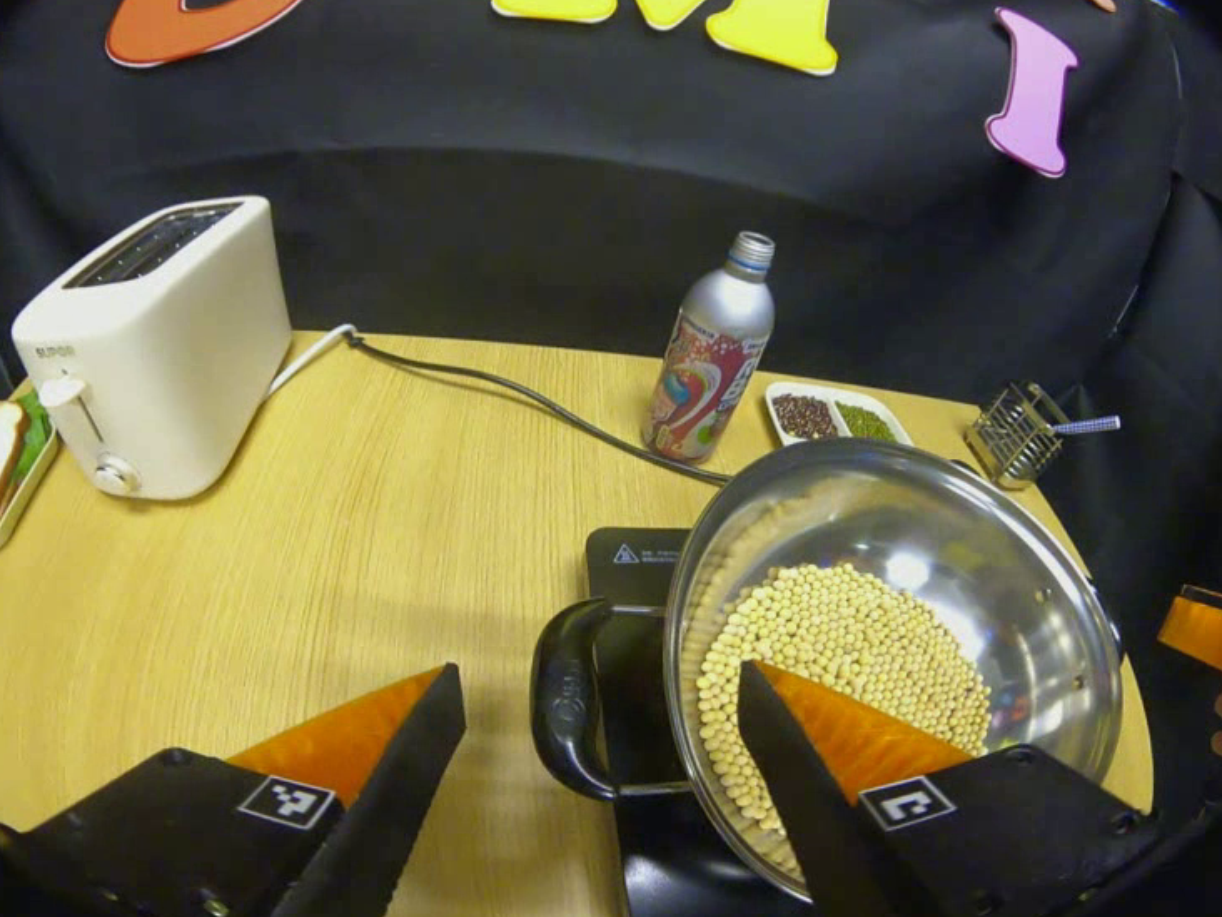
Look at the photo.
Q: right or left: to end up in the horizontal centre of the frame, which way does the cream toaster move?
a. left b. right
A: b
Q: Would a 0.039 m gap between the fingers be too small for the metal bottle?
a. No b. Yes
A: b
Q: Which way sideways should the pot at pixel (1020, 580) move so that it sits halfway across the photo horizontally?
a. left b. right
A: a
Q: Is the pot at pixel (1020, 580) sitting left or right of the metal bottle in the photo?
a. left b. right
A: b
